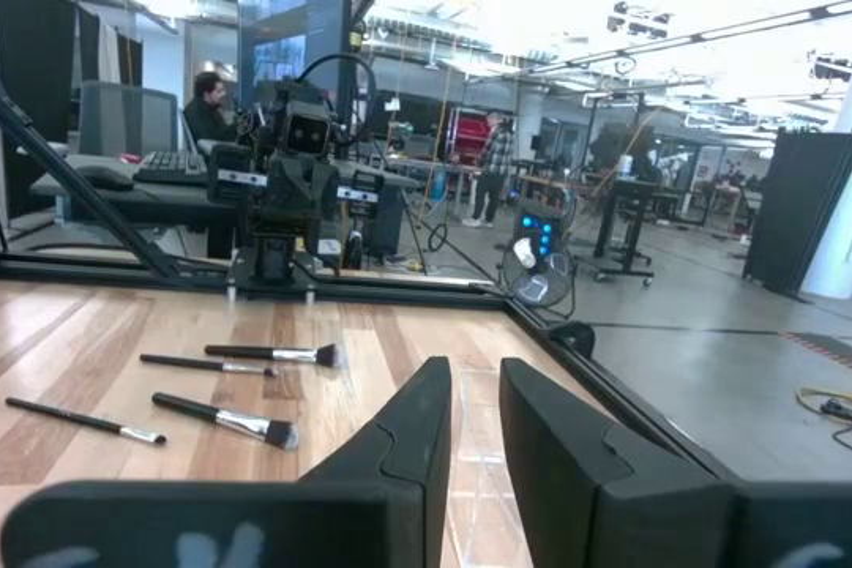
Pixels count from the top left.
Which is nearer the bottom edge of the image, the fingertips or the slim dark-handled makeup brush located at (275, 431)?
The slim dark-handled makeup brush located at (275, 431)

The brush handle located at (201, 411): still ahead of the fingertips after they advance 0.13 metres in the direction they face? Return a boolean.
True

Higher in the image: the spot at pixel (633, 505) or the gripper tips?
The gripper tips

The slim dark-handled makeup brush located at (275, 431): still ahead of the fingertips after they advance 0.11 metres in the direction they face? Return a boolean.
True

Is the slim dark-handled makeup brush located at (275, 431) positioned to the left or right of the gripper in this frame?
left

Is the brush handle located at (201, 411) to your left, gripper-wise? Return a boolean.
True

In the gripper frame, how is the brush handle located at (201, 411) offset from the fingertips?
0.199 metres to the left, 0.193 metres down, 0.268 metres forward

